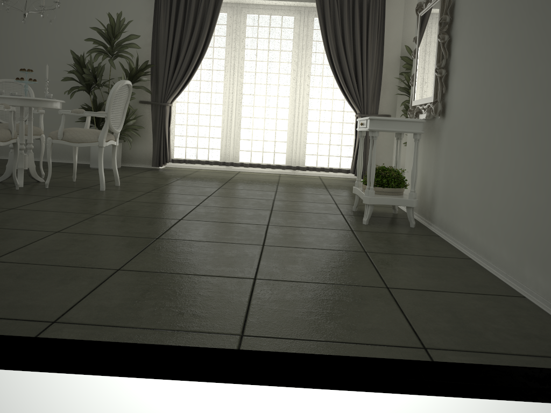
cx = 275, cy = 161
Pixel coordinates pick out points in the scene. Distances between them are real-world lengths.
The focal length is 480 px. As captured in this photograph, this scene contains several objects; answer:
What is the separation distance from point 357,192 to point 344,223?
571 mm

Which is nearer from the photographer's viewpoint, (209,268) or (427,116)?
(209,268)

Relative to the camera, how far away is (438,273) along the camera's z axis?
2.36 meters

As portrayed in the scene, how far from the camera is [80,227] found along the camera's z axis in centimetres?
292

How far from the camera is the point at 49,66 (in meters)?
6.95

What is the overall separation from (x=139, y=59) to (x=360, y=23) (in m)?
3.21

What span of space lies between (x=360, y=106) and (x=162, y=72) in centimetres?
280

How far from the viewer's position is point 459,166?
10.0ft

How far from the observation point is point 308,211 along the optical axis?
3969 mm

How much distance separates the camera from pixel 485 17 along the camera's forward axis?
9.12 ft

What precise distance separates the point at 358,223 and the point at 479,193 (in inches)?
41.2

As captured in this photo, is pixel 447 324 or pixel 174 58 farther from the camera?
pixel 174 58

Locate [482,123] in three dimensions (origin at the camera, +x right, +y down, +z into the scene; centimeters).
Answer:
(119, -22, 273)

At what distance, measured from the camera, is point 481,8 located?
9.37 feet

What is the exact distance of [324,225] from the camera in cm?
341

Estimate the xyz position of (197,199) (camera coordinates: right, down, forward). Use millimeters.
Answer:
(-701, 340, 4285)

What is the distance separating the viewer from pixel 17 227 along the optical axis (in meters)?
2.82

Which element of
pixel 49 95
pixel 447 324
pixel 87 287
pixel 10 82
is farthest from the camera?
pixel 10 82

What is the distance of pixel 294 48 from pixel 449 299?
530 cm

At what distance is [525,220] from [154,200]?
114 inches

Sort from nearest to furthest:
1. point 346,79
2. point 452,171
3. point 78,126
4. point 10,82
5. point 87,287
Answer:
point 87,287 < point 452,171 < point 10,82 < point 346,79 < point 78,126

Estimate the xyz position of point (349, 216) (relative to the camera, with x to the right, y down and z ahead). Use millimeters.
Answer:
(600, 445, 3850)

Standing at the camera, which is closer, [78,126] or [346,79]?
[346,79]
